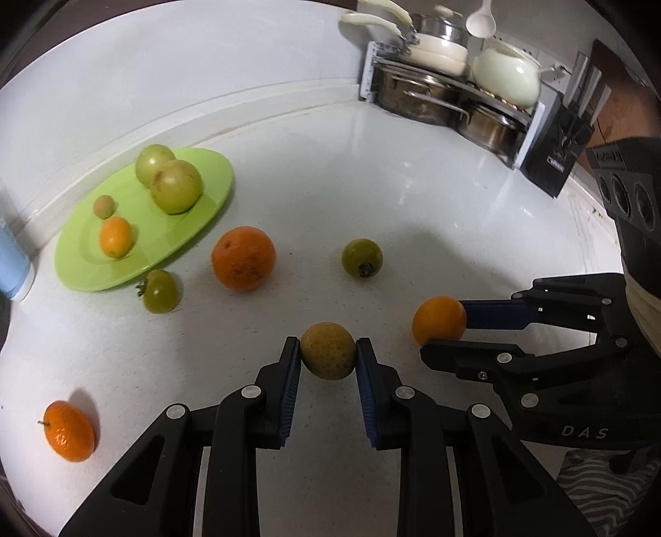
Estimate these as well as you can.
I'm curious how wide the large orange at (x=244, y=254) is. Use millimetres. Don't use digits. forty-one millimetres
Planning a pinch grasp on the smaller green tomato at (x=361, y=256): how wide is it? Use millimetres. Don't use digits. twenty-eight millimetres
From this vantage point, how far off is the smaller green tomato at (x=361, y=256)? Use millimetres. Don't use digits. one hundred sixty-four millimetres
